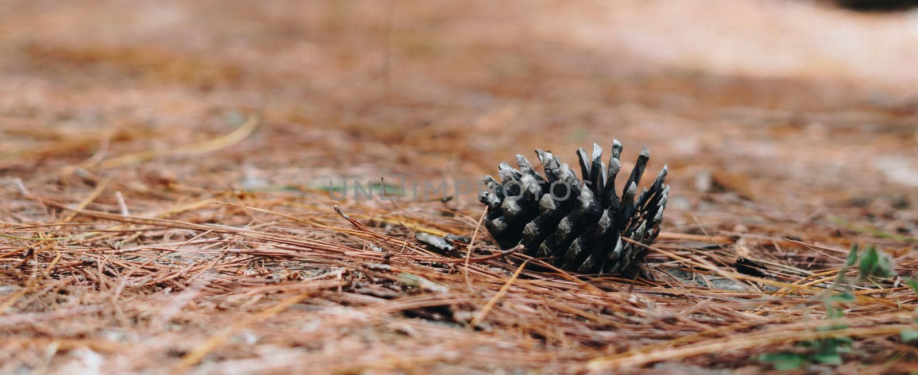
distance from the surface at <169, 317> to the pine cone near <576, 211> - 13.4 cm
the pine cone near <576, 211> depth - 22.8 cm
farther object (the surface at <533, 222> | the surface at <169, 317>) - the surface at <533, 222>
